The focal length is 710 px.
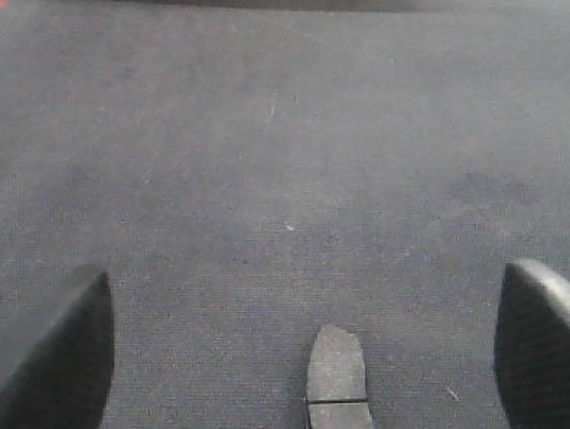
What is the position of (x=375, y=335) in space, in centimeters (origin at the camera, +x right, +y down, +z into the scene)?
(5.5, 7.3, 44.4)

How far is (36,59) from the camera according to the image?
748 mm

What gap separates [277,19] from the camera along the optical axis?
2.759 feet

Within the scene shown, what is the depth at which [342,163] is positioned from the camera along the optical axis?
593mm

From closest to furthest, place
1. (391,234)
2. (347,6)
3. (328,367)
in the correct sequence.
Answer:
(328,367) < (391,234) < (347,6)

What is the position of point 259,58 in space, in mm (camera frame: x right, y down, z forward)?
(-28, -168, 758)

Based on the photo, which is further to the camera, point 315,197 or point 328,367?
point 315,197

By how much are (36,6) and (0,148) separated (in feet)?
1.096

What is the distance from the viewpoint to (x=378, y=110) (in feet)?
2.186

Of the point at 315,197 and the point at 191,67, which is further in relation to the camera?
the point at 191,67

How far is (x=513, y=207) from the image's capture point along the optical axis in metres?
0.545

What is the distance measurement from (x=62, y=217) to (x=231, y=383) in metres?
0.201

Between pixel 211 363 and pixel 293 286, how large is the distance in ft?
0.258

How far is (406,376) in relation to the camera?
42.1 centimetres

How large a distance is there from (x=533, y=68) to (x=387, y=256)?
0.354 metres

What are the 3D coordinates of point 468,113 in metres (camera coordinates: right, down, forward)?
(0.172, -0.095, 0.661)

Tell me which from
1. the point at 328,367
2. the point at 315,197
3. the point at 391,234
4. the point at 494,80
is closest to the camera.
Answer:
the point at 328,367

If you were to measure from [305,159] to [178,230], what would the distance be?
0.133m

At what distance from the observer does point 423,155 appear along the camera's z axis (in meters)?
0.603

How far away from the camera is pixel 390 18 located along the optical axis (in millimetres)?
847

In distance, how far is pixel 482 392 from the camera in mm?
412

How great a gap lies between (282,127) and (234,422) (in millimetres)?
308

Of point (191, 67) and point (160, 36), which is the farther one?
point (160, 36)
